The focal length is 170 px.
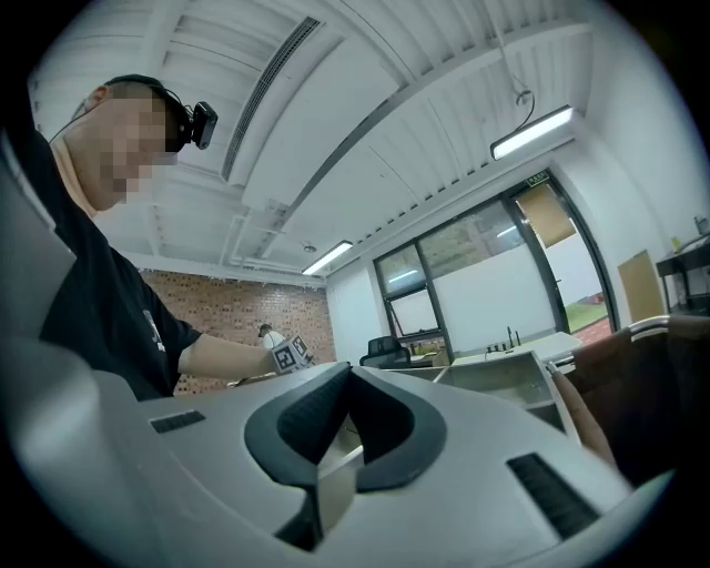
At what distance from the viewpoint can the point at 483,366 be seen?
310 mm

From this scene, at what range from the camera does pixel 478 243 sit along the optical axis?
205.0 cm

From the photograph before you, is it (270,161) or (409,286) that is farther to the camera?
(409,286)

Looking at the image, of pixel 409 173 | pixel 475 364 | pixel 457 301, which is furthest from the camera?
pixel 457 301

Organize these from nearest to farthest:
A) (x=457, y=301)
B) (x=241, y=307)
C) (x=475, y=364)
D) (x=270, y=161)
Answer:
(x=475, y=364) → (x=270, y=161) → (x=457, y=301) → (x=241, y=307)

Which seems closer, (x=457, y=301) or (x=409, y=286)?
(x=457, y=301)

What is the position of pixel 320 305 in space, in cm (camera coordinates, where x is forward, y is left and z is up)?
(349.9, 76.9, -49.4)

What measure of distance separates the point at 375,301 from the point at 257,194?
2207mm

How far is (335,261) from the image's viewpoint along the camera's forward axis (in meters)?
3.35

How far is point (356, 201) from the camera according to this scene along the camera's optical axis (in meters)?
2.02

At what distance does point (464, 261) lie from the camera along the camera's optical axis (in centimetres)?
218.1

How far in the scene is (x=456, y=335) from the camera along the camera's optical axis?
6.997 feet

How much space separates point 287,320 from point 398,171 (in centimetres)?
292.8

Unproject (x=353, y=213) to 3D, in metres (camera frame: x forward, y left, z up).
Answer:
(2.222, 0.040, 0.956)

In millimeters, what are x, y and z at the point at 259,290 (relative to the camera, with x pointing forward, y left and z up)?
(2803, 1769, -139)

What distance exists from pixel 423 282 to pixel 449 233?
86.8 centimetres

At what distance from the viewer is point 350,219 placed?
232.4 cm

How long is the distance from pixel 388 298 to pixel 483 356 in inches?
65.30

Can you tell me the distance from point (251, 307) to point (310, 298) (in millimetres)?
1173

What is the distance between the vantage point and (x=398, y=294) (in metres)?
2.73

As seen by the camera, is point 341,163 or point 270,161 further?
point 341,163

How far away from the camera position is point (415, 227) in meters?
2.50

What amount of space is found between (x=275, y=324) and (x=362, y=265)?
1.89m
